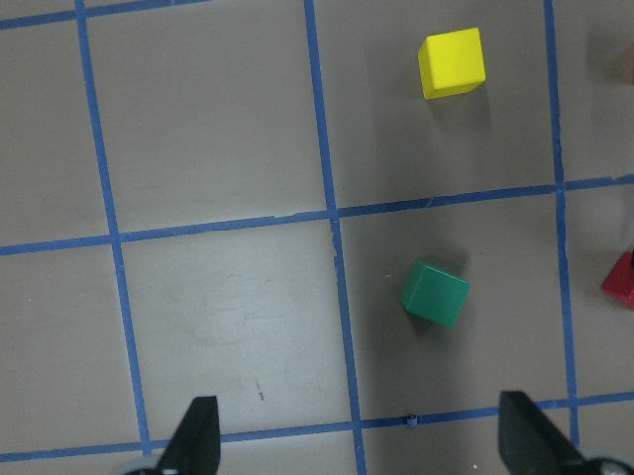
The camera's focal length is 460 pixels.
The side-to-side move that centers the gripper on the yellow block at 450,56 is 10.9 cm right.
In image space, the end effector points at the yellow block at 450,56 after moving up.
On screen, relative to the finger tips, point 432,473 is lower.
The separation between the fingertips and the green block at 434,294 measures 31.2 cm.
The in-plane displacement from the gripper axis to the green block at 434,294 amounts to 9.9 cm right and 3.1 cm down.
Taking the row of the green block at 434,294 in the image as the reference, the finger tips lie below it.
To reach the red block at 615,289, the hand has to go right.
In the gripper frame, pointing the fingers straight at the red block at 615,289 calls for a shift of 29.5 cm right and 3.1 cm down.
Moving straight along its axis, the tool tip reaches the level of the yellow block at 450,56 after 29.9 cm.
